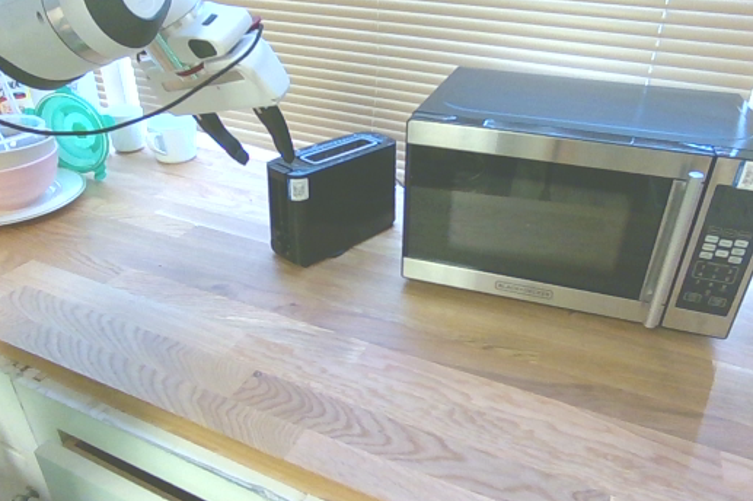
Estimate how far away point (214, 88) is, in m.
0.684
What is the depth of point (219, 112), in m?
0.761
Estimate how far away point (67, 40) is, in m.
0.525
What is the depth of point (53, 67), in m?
0.554
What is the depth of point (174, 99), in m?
0.734
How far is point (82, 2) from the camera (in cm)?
50.0
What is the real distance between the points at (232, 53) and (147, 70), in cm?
15.7
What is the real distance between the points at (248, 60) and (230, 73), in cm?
4.6
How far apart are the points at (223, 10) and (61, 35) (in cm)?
17.1
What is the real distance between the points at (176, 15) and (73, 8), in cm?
12.2
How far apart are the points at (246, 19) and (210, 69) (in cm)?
7.7
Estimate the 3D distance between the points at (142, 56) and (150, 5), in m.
0.198
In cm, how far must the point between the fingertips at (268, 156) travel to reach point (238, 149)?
4.5
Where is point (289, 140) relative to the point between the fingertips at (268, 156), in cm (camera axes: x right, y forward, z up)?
3.4, -4.2, 1.4
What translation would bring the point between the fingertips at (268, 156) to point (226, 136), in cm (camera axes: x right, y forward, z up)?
-5.5, -1.2, 2.6
